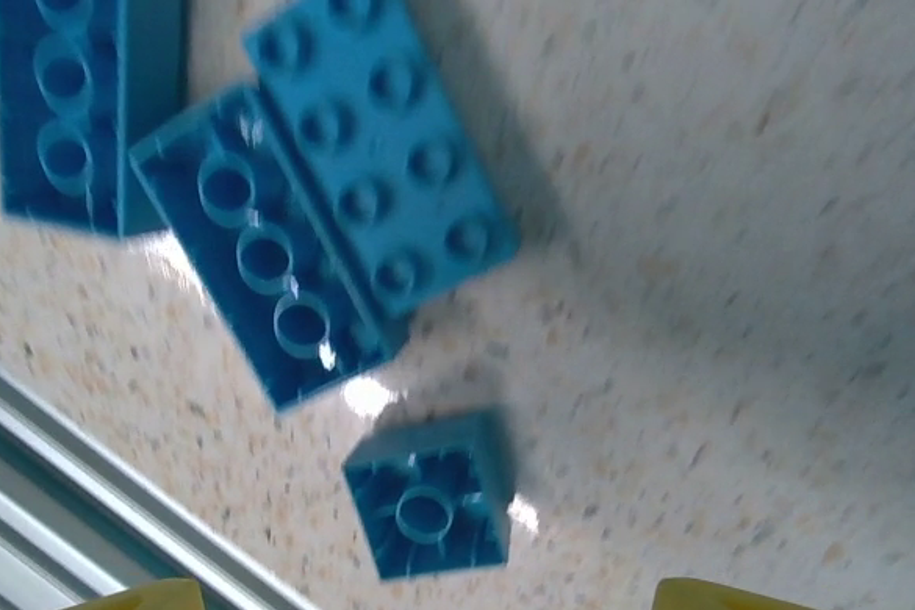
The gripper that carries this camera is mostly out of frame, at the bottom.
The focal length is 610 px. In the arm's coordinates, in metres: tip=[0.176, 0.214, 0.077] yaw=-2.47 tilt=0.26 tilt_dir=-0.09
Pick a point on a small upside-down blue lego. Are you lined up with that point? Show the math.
Small upside-down blue lego: pixel (430, 498)
Where the gripper would land: (466, 470)
Error right in the picture ≈ -0.008 m
Error up in the picture ≈ -0.007 m
Picture right, in the arm's axes = (cos(yaw), sin(yaw)) = (cos(-2.47), sin(-2.47)) = (-0.783, -0.622)
Picture up, in the arm's axes = (-sin(yaw), cos(yaw)) = (0.622, -0.783)
Move = error right × picture right + error up × picture up = -0.008 × (-0.783, -0.622) + (-0.007) × (0.622, -0.783) = (0.002, 0.010) m
Goal = tip + move = (0.176, 0.214) + (0.002, 0.010) = (0.178, 0.224) m
Length of the move = √(0.002² + 0.010²) = 0.010 m
Lined up (within 0.02 m)? 0.010 < 0.02, so yes
